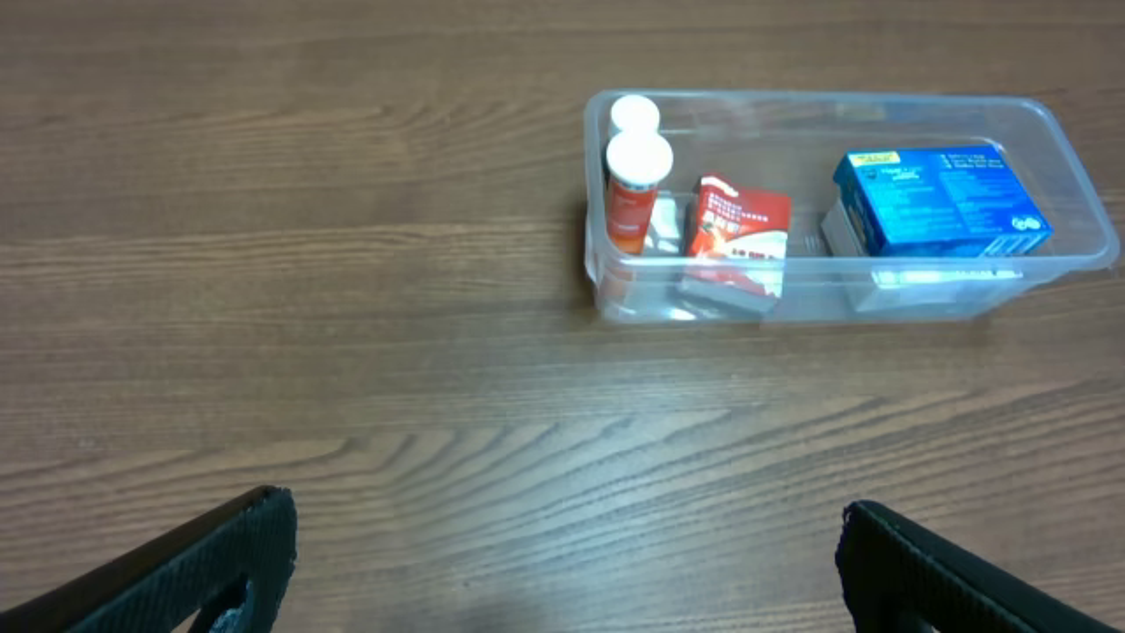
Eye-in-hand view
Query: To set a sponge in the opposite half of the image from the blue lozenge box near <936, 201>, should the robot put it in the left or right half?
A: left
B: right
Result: A
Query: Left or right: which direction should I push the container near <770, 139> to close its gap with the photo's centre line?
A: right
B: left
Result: B
